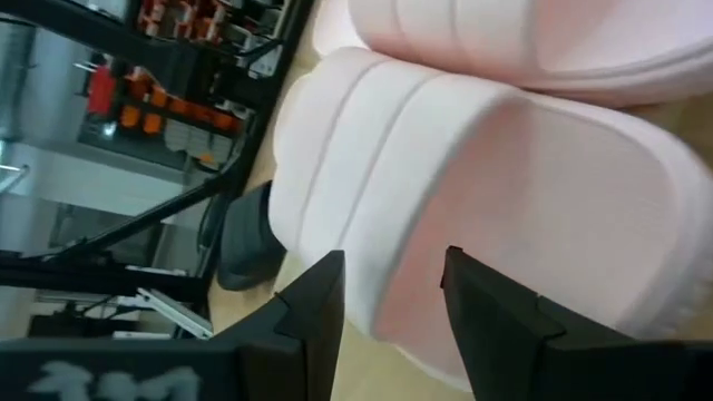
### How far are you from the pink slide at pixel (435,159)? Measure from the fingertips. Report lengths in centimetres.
3.3

